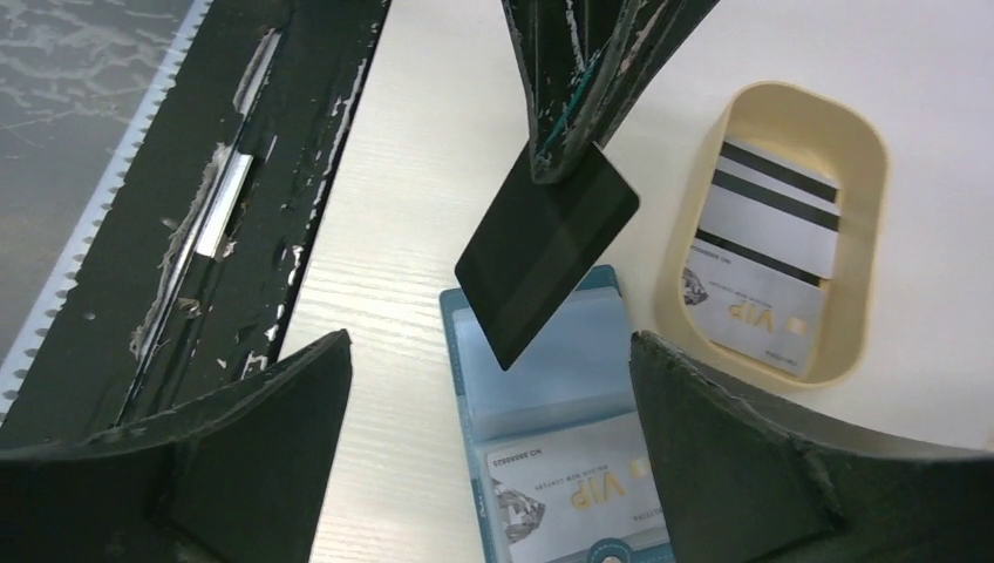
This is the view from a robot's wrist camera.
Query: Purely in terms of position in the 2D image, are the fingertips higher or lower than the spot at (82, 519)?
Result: Higher.
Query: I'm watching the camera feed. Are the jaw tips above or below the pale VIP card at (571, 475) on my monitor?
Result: Above.
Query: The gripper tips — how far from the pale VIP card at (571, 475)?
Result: Approximately 5.3 inches.
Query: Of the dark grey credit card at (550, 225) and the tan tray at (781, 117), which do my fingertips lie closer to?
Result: The dark grey credit card.
